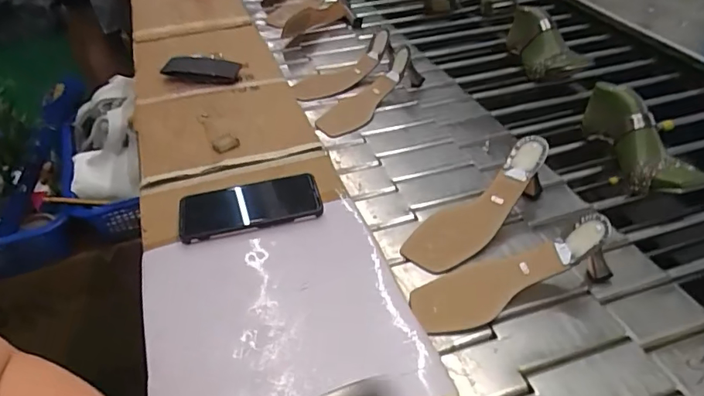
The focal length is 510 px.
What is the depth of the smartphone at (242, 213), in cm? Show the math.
Edges: (178, 222), (319, 192)
True size across the view: about 17.2 cm
Apparent size = sqrt((319 - 178)^2 + (222 - 192)^2) = 144 px
Depth = focal length * true size / apparent size = 510 * 17.2 / 144 = 60.9 cm
